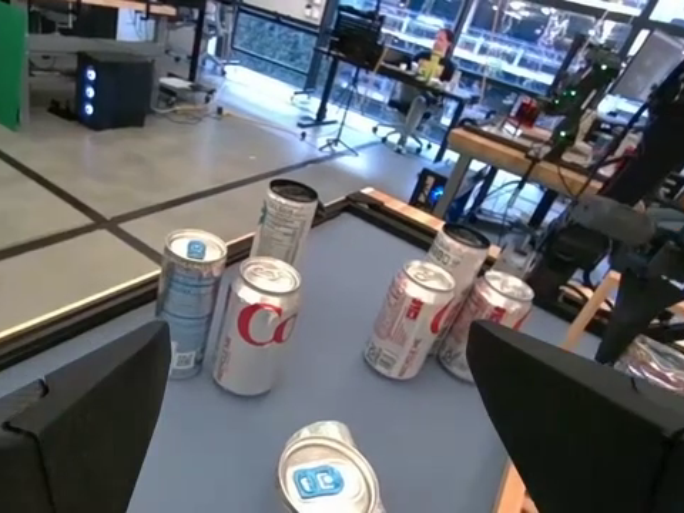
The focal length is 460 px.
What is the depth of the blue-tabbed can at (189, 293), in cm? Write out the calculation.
Real size ≈ 14.2 cm
Opposite edges: (176, 379), (199, 229)
Size in pixels = √((199 - 176)² + (379 - 229)²) = 152 px
Depth = focal length · real size / size in pixels = 460 · 14.2 / 152 = 43.0 cm
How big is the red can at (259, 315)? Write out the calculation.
Real size ≈ 13.2 cm
Opposite edges: (237, 394), (275, 258)
Size in pixels = √((275 - 237)² + (394 - 258)²) = 141 px
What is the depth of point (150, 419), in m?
0.094
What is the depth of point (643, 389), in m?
0.069
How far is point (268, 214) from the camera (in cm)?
47.9
